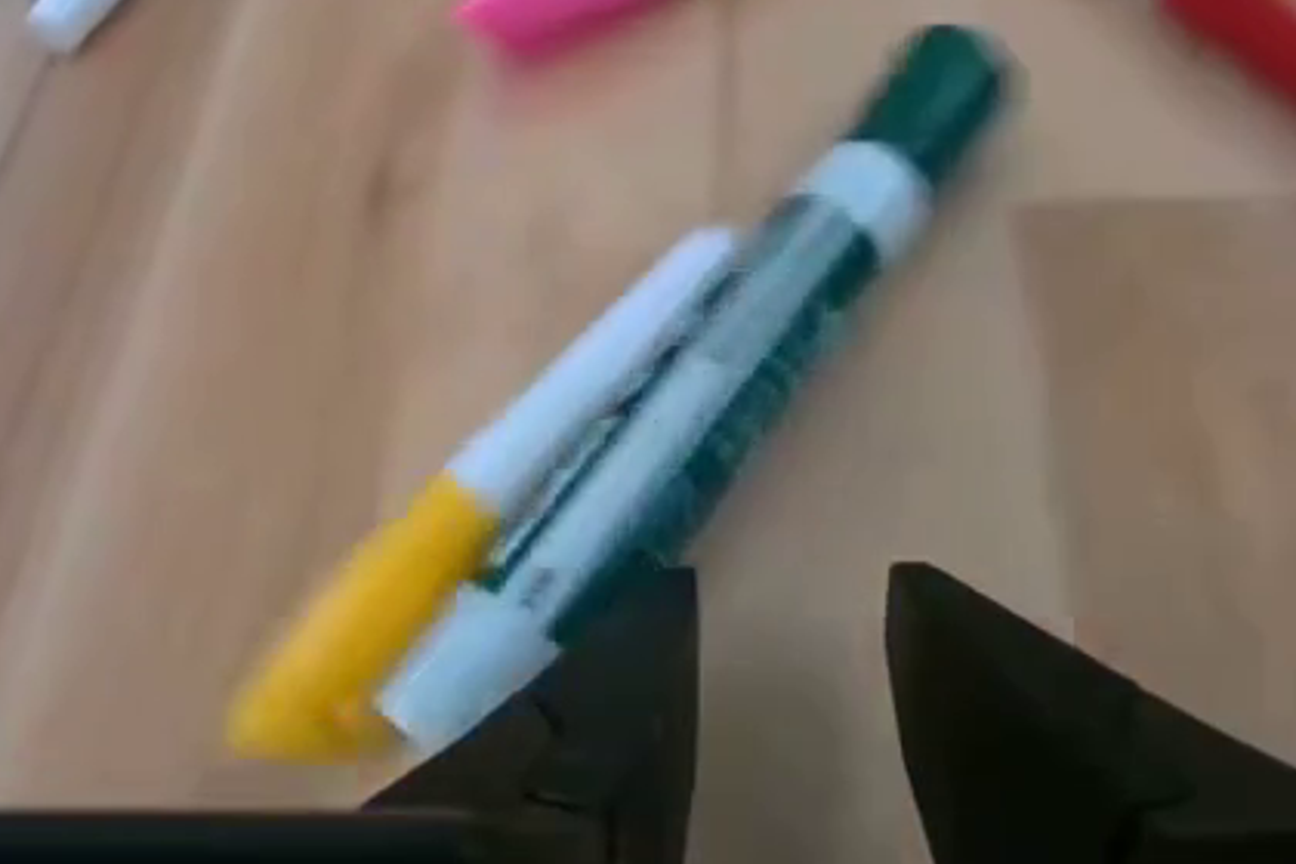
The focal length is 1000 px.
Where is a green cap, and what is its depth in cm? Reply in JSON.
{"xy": [939, 97], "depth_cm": 13.8}
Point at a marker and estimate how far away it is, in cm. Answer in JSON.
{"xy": [303, 720], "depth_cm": 10.8}
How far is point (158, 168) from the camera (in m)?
0.163
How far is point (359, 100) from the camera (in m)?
0.167
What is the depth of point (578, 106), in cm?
16.3
